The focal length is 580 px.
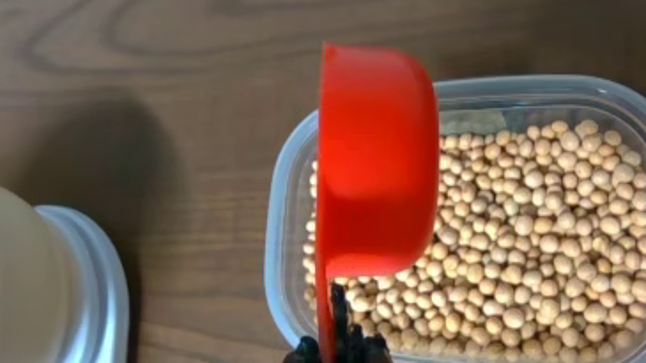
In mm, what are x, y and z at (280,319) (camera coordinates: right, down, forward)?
(-18, 58, 242)

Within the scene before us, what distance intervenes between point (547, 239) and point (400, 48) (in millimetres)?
148

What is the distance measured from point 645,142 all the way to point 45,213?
1.124ft

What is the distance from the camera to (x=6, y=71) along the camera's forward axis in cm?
47.4

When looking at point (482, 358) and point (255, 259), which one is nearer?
point (482, 358)

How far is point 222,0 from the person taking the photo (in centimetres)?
38.8

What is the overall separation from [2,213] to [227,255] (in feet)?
0.40

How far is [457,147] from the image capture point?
0.818 feet

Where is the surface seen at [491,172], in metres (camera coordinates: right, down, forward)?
(0.070, -0.004, 0.239)

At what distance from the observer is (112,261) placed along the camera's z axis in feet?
1.18

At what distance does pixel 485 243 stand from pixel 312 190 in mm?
80

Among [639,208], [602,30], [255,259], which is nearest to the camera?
[639,208]

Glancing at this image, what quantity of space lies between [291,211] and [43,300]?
153 mm

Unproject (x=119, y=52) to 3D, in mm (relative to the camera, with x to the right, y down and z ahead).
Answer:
(-149, -95, 420)

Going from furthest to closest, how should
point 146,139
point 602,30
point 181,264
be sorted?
point 146,139
point 181,264
point 602,30

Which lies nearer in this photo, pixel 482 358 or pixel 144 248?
pixel 482 358

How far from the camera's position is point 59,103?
0.44 m

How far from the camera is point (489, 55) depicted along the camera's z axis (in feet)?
0.99

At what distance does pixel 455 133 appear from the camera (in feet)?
0.82

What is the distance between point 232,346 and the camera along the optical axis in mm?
331

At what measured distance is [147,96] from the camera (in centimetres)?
39.9

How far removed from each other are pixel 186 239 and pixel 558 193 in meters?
0.23

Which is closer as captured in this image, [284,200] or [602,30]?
[284,200]
